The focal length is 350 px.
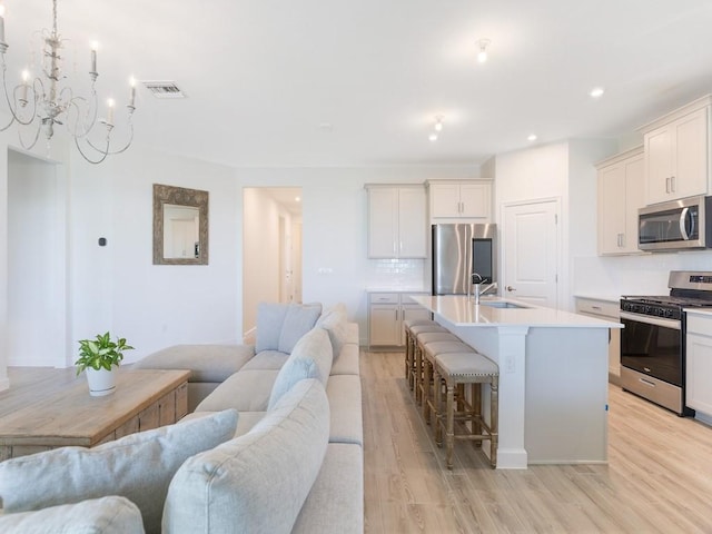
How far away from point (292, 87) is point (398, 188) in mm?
2490

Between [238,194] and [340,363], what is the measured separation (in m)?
4.01

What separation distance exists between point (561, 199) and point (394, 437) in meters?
3.58

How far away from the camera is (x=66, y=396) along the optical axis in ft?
6.69

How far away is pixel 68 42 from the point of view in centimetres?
248

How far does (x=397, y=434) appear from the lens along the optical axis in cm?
262

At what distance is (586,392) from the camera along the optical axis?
2232 mm

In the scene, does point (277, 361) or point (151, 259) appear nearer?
point (277, 361)

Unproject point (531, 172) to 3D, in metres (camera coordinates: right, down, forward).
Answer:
(2.33, -1.25, 4.64)

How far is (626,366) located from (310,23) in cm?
411

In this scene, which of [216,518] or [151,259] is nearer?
[216,518]

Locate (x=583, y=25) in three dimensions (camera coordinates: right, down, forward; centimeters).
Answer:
(149, -159, 229)

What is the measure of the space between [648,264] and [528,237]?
1264 mm

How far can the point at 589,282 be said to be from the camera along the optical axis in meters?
4.32

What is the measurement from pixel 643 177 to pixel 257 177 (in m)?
4.88

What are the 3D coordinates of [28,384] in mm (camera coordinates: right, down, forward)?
(-3501, 1254, 3732)

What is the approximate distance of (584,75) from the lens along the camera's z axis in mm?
2896

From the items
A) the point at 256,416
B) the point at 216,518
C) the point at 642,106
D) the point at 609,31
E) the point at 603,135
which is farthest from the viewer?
the point at 603,135

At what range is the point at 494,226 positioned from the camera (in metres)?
4.84

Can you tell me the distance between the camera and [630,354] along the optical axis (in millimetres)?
3412

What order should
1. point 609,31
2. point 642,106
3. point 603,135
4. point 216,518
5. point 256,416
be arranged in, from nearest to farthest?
1. point 216,518
2. point 256,416
3. point 609,31
4. point 642,106
5. point 603,135

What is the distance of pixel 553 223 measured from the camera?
4430 millimetres
